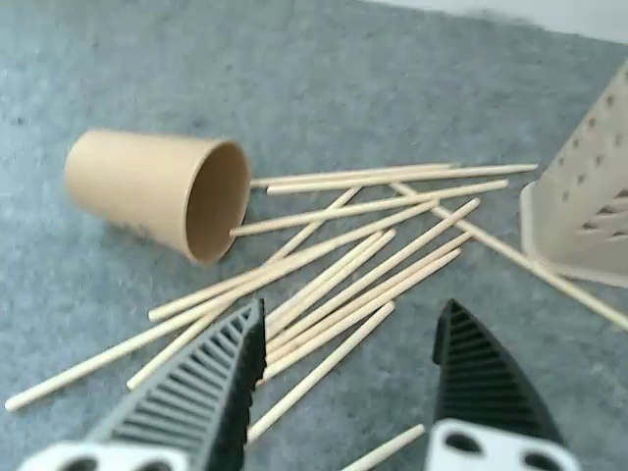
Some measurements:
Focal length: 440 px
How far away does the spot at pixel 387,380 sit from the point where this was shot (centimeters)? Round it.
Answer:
22 centimeters
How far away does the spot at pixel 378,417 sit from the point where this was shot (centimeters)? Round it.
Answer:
22 centimeters
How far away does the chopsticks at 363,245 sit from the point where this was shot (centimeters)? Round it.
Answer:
25 centimeters
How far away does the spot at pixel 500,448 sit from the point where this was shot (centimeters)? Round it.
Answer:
7 centimeters
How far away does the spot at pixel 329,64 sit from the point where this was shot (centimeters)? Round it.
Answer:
31 centimeters
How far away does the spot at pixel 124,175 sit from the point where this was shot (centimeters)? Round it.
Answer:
22 centimeters
